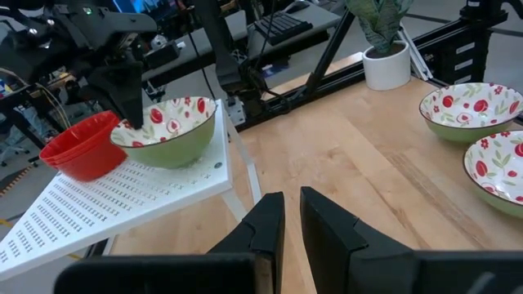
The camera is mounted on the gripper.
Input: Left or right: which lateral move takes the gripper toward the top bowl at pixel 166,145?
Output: left
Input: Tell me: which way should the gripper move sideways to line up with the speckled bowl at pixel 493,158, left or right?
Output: right
